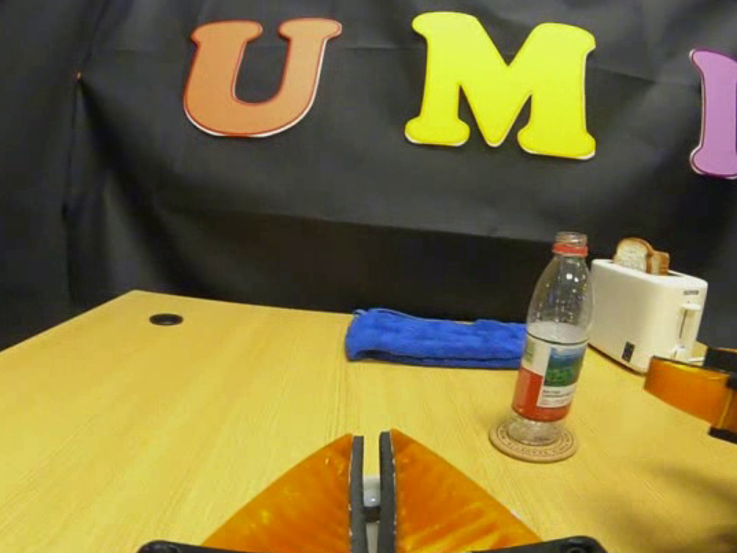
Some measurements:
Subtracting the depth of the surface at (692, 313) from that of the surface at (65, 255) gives 27.9 cm.
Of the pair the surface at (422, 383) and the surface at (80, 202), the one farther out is the surface at (80, 202).
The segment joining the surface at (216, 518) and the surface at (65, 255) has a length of 78.0 cm.
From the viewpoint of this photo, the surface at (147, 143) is 73.8 cm away.
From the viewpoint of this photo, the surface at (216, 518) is 23.9 cm away.
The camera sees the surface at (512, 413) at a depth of 43.0 cm.
